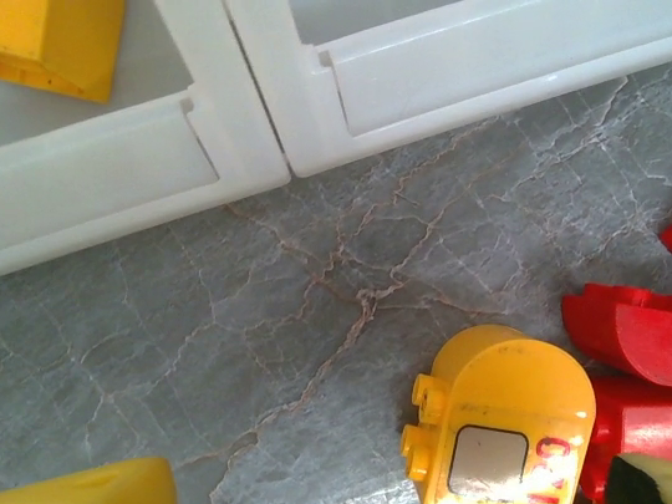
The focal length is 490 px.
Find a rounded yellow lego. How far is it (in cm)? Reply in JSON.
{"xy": [508, 449], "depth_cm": 12.4}
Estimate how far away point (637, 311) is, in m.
0.12
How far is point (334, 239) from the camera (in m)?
0.15
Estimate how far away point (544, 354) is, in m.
0.12
